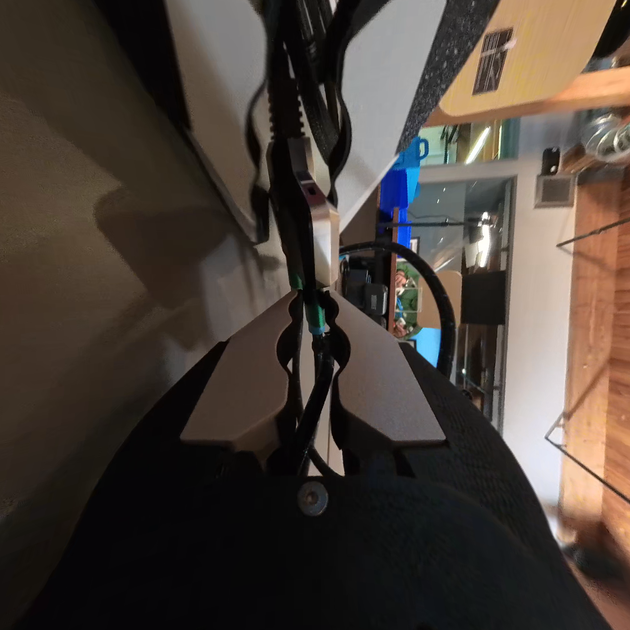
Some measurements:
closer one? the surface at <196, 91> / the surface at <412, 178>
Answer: Pretty sure it's the surface at <196, 91>.
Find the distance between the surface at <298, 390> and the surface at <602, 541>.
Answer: Around 514 centimeters, point to point.
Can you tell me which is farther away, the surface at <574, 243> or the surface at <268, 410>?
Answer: The surface at <574, 243> is more distant.
